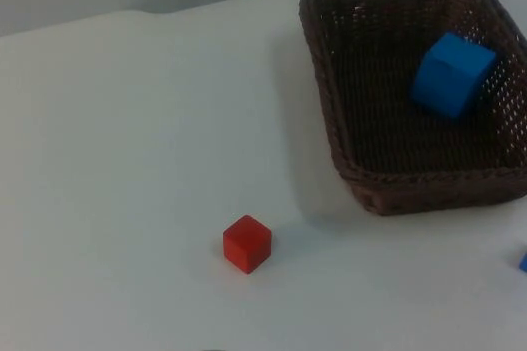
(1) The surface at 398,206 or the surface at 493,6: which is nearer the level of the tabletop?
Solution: the surface at 398,206
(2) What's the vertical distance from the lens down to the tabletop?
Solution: 39.8 centimeters
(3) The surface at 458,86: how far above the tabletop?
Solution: 5.3 centimeters
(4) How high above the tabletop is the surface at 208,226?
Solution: 0.0 centimeters
